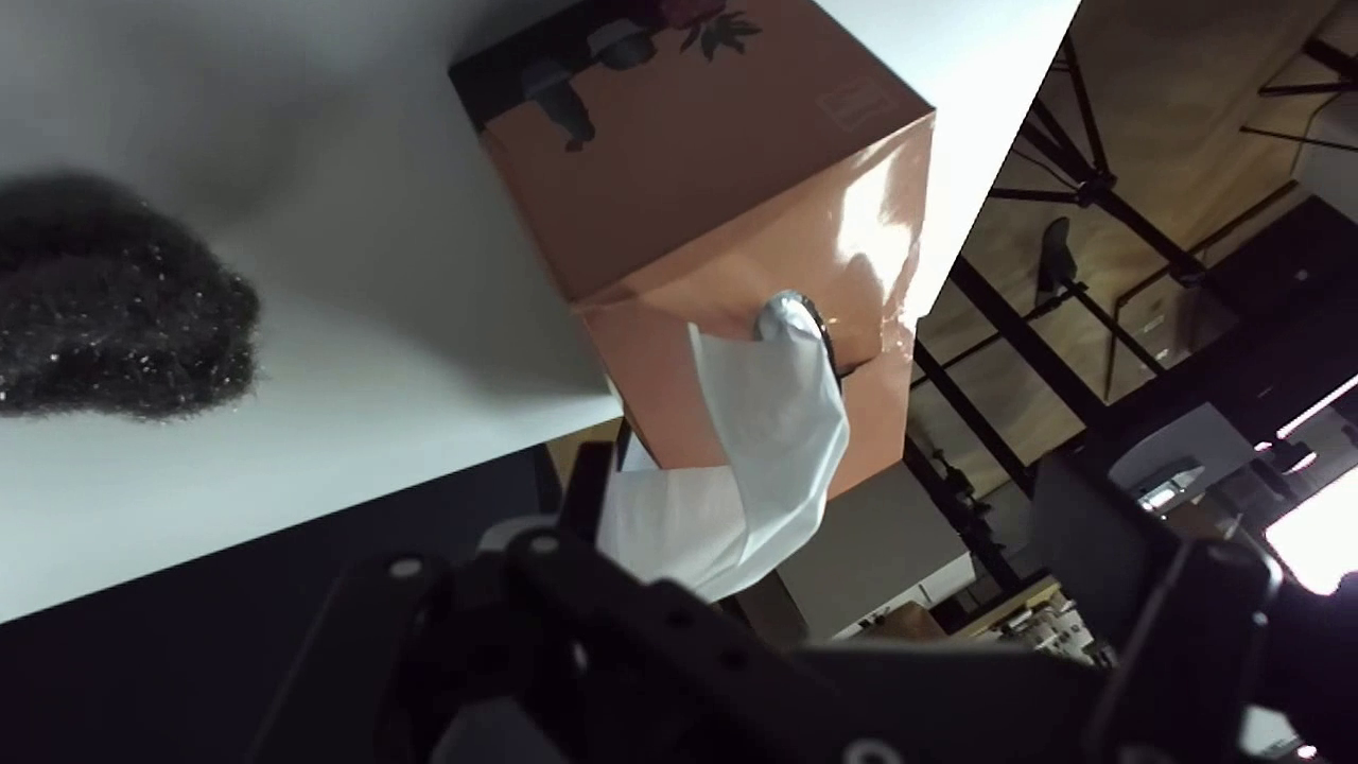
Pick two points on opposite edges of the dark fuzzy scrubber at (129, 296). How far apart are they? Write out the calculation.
True size ≈ 7.6 cm
Endpoints: (129, 192), (129, 414)
Size in the image = 414 - 192 = 222 px
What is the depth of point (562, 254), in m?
0.22
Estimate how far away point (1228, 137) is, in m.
2.25
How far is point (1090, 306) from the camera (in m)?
2.44
